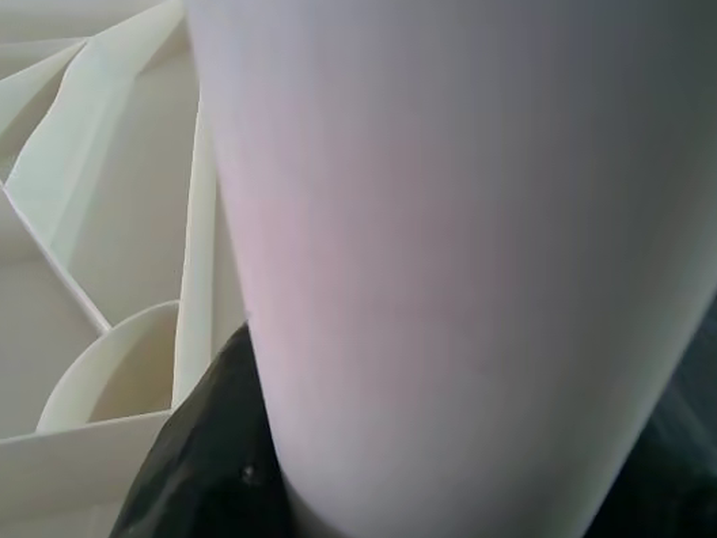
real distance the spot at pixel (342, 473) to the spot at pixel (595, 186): 3.6 centimetres
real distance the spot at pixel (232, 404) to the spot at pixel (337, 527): 1.7 centimetres
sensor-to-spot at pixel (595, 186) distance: 4.4 centimetres
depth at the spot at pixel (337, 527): 5.8 centimetres
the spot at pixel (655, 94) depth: 4.0 centimetres
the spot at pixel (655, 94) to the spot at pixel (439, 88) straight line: 1.6 centimetres
